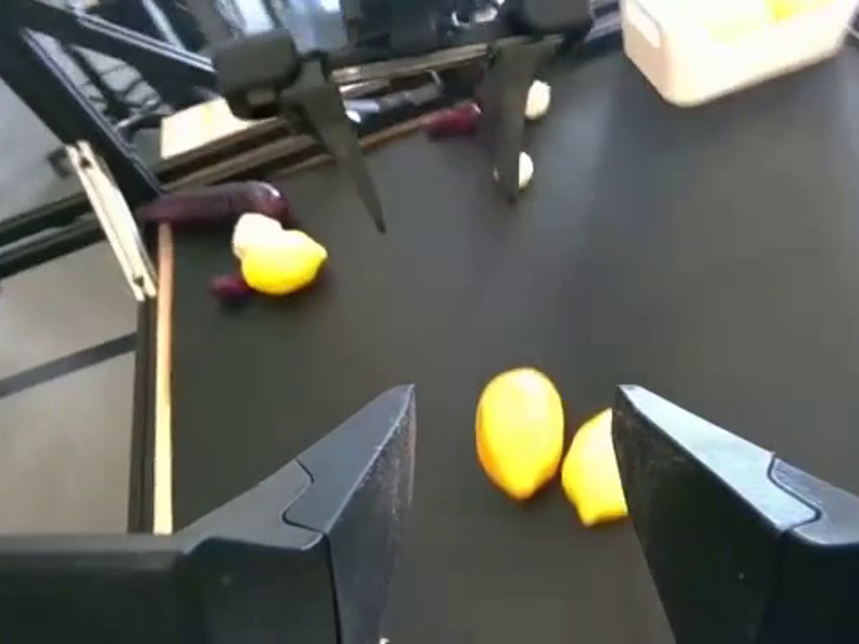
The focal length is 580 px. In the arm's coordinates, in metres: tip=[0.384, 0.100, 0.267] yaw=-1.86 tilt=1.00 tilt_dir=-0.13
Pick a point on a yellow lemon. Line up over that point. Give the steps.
Yellow lemon: pixel (521, 408)
Spot straight below the gripper: (612, 631)
Gap right in the picture: about -0.037 m
Gap up in the picture: about 0.117 m
Picture right, in the arm's axes = (cos(yaw), sin(yaw)) = (cos(-1.86), sin(-1.86)) = (-0.285, -0.958)
Picture up, in the arm's axes = (-sin(yaw), cos(yaw)) = (0.958, -0.285)
Move = gap right * picture right + gap up * picture up = -0.037 * (-0.285, -0.958) + 0.117 * (0.958, -0.285) = (0.123, 0.002) m
Target = tip + move = (0.384, 0.100) + (0.123, 0.002) = (0.507, 0.102) m
Length of the move = sqrt(0.123^2 + 0.002^2) = 0.123 m
Already lined up (within 0.02 m)? 0.123 >= 0.02, so no
